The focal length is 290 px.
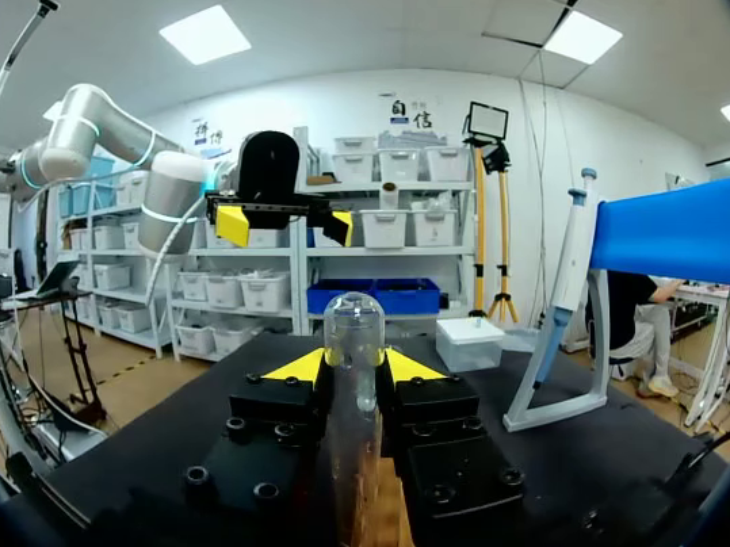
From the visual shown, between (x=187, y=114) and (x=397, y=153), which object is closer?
(x=397, y=153)

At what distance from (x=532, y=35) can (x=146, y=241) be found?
2690 mm

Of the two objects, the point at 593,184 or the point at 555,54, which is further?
the point at 555,54

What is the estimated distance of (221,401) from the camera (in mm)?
359

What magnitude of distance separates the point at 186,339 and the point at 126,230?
115.4 centimetres

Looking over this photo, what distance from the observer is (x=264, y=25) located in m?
1.431

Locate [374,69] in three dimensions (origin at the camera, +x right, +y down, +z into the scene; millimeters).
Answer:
(104, -1890, 2176)

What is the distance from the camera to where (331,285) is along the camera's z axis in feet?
7.084

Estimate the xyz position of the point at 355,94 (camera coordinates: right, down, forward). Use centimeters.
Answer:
(-7.6, -160.9, 221.2)

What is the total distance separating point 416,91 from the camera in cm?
216.8

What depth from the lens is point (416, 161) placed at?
1.763m

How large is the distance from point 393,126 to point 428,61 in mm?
749

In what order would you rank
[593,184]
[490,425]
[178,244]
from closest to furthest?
[593,184] → [490,425] → [178,244]

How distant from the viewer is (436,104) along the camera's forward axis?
2169mm

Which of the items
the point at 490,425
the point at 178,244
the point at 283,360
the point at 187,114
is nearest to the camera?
the point at 490,425

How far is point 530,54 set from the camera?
1.629 meters

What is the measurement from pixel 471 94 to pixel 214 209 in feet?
8.921

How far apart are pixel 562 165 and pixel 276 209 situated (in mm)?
2875

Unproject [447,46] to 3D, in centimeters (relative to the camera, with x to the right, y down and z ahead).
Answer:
(71.7, -186.6, 175.4)

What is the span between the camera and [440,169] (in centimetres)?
172.7

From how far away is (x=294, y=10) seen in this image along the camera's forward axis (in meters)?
1.314

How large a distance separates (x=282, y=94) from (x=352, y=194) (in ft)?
4.557

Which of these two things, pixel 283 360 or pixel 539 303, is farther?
pixel 539 303
